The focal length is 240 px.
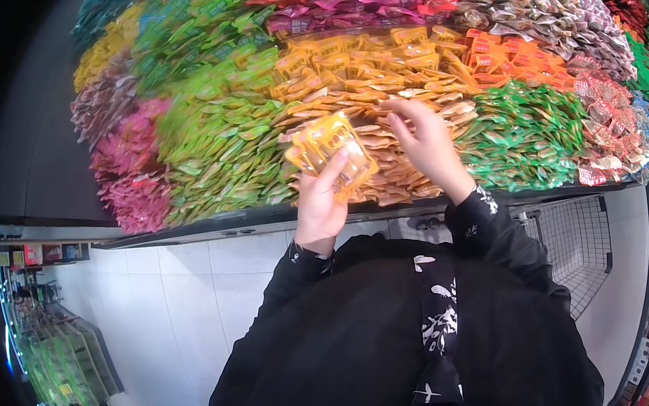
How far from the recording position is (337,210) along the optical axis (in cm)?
31.7

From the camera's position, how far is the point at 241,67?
14.38 inches

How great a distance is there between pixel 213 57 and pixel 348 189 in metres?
0.341

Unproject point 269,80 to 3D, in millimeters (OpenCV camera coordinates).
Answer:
(-99, -208, 366)

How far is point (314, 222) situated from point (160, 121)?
15.73 inches

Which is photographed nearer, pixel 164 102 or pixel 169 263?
pixel 164 102

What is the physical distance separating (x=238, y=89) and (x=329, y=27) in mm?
190

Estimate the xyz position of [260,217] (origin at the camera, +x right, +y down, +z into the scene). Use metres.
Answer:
(-0.188, 0.040, 0.695)

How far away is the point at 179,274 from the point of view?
1532 millimetres

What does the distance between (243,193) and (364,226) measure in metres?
0.987

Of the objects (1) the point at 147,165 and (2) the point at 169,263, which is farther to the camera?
(2) the point at 169,263

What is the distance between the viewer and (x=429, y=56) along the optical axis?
0.993 ft

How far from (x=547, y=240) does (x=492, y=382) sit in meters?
1.076

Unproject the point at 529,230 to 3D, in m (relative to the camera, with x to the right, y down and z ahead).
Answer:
(0.867, 0.097, 0.743)

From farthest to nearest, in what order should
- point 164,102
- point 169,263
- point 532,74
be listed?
1. point 169,263
2. point 164,102
3. point 532,74

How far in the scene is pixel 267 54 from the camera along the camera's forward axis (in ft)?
1.148

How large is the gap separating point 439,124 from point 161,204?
1.875ft

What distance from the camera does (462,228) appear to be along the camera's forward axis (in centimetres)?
28.5

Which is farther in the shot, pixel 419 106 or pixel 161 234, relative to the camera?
pixel 161 234

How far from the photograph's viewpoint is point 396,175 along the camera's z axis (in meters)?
0.391

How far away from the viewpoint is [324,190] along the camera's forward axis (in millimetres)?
288

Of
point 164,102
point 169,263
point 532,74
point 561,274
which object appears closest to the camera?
point 532,74

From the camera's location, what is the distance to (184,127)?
0.388 m
